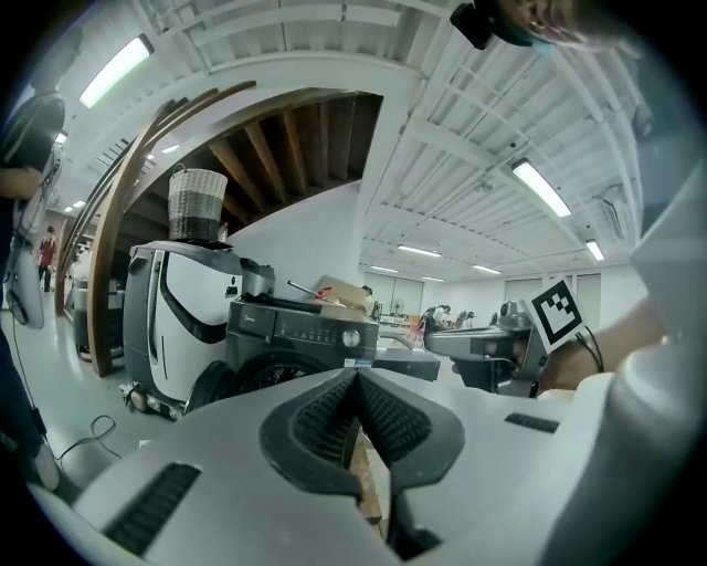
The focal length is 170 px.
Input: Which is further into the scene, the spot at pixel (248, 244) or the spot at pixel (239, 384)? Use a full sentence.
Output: Of the spot at pixel (248, 244) and the spot at pixel (239, 384), the one farther from the camera is the spot at pixel (248, 244).
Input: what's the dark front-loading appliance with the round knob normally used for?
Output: it looks like a washing machine, so it's normally used for doing laundry.
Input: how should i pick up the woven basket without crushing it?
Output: grip it gently by the rim or support it from underneath, since woven sides can bend if squeezed hard.
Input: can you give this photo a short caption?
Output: a gripper's view of a busy indoor workspace with a wooden staircase, a washing machine and people in the background.
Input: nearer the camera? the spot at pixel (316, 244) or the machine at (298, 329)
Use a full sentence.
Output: The spot at pixel (316, 244) and the machine at (298, 329) differ in depth, and the closer of them is the machine at (298, 329).
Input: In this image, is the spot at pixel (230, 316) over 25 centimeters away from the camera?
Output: Yes.
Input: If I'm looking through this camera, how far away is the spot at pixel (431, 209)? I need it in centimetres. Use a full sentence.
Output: From the viewpoint of this photo, the spot at pixel (431, 209) is 266.5 centimeters away.
